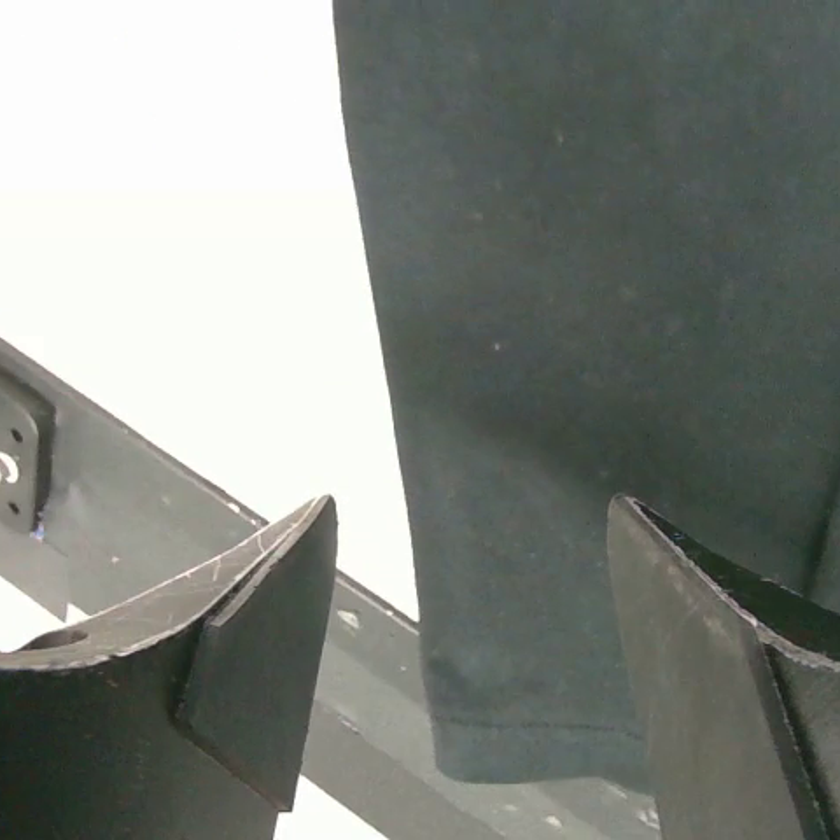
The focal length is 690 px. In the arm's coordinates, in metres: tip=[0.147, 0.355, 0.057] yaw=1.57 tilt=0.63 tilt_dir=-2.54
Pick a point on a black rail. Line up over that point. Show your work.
Black rail: pixel (380, 714)
Going straight down, the gripper lands at: (493, 489)
Offset right in the image ~ -0.059 m
Offset up in the image ~ -0.121 m
Image right, in the arm's axes = (cos(yaw), sin(yaw)) = (cos(1.57), sin(1.57)) = (0.001, 1.000)
Image up, in the arm's axes = (-sin(yaw), cos(yaw)) = (-1.000, 0.001)
Move = offset right * image right + offset up * image up = -0.059 * (0.001, 1.000) + (-0.121) * (-1.000, 0.001) = (0.121, -0.059) m
Target = tip + move = (0.147, 0.355) + (0.121, -0.059) = (0.268, 0.296) m
Length of the move = sqrt(0.121**2 + (-0.059)**2) = 0.135 m
Lined up before moving (within 0.02 m)? 0.135 >= 0.02, so no
